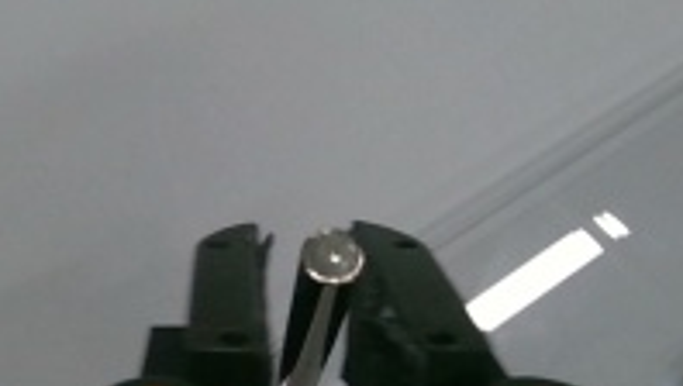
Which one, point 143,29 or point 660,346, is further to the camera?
point 143,29

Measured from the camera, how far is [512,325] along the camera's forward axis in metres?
0.147

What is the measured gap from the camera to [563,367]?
0.143m

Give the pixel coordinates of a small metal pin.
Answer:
(322, 305)

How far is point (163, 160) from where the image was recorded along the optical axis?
158 mm

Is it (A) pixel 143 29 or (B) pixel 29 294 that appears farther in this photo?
(A) pixel 143 29

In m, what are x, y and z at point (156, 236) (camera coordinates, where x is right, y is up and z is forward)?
(-0.037, -0.009, 0.147)

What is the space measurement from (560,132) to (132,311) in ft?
0.331

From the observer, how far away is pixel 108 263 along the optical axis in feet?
0.467

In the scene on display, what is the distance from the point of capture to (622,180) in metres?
0.169

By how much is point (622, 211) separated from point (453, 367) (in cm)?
10.0

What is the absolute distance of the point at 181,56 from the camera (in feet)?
0.571

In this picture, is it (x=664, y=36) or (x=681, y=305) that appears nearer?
(x=681, y=305)

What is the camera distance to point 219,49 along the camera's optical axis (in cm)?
17.7

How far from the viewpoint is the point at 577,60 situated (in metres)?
0.187

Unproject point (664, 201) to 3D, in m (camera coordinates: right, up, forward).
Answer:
(0.066, -0.002, 0.167)

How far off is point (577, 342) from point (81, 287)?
0.095 metres

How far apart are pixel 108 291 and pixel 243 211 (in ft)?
0.104
